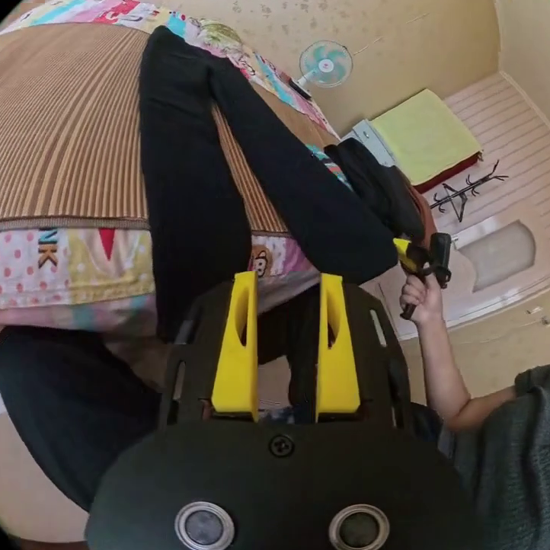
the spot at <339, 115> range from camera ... 2055 mm
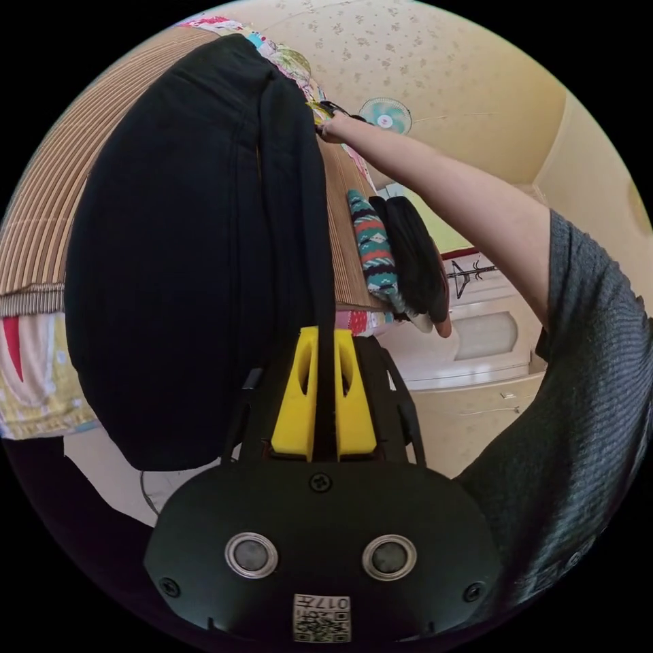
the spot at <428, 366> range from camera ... 2569 mm
